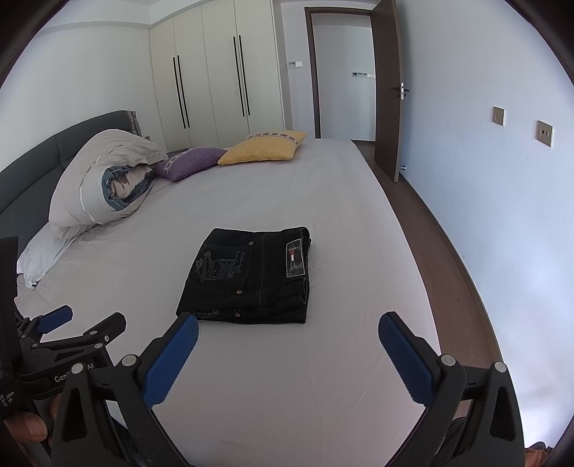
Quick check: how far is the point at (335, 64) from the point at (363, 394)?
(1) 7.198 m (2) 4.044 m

2

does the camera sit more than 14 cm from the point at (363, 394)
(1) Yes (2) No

1

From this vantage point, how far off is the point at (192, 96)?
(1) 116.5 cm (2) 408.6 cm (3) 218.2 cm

3

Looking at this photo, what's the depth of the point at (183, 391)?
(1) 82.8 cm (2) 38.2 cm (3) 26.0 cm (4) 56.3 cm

3

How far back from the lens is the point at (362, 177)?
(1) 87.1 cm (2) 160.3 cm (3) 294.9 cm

1

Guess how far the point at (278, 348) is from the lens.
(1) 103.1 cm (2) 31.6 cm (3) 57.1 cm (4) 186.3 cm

2

